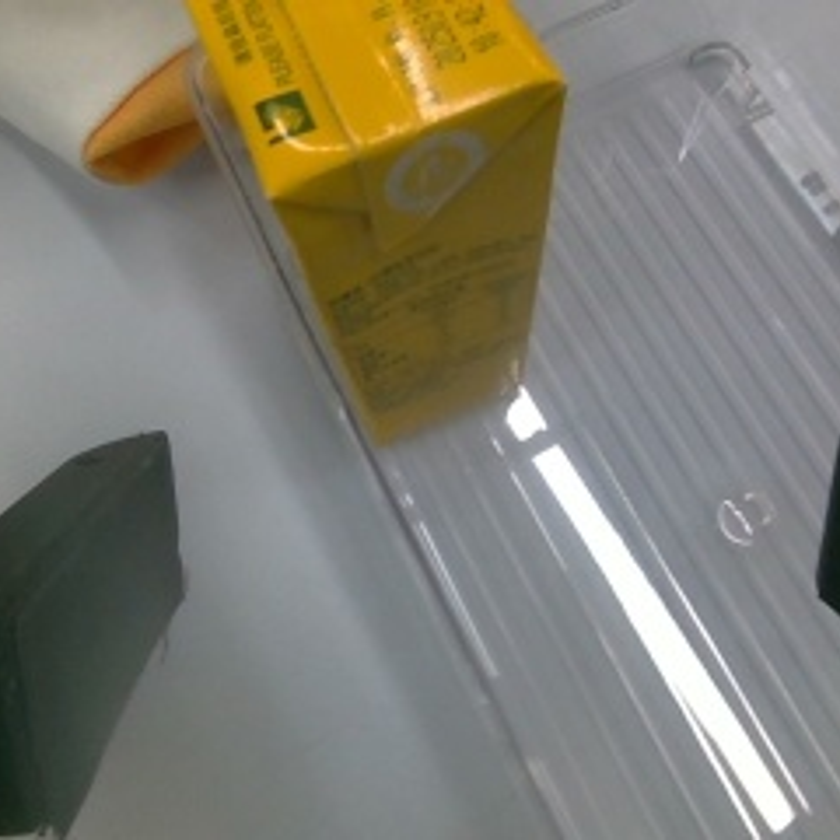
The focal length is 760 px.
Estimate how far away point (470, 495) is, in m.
0.195
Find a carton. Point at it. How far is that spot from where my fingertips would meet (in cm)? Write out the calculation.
Where the fingertips would meet: pixel (489, 463), depth ≈ 11.2 cm
Carton: pixel (414, 211), depth ≈ 10.6 cm
Forward = object depth - fingertip depth = 10.6 - 11.2 = -0.6 cm
Right of the fingertips ≈ -1.1 cm
Down from the fingertips ≈ -3.5 cm
Straight-line distance = √(forward² + right² + down²) = √((-0.6)² + (-1.1)² + (-3.5)²) = 3.7 cm
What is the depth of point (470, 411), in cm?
20.1
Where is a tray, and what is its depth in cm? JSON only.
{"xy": [740, 526], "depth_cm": 19.0}
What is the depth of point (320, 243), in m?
0.104
